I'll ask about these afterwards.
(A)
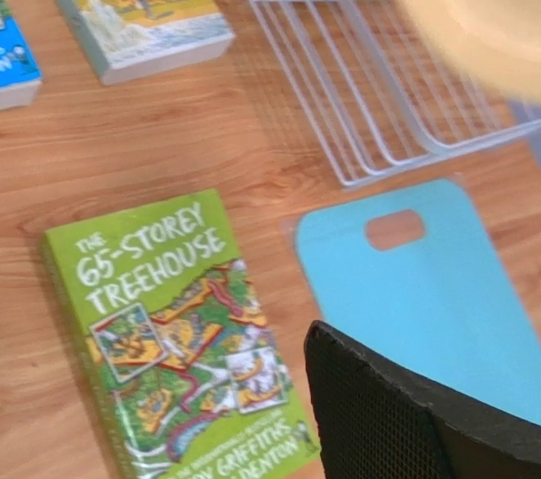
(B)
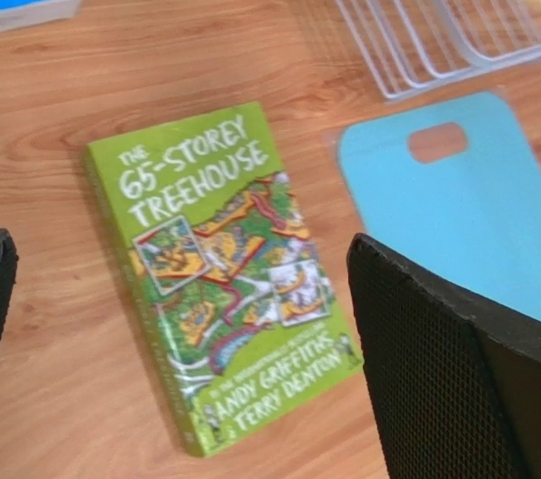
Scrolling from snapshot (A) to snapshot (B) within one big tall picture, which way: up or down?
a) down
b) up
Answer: a
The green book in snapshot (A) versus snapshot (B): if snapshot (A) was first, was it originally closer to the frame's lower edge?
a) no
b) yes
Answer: b
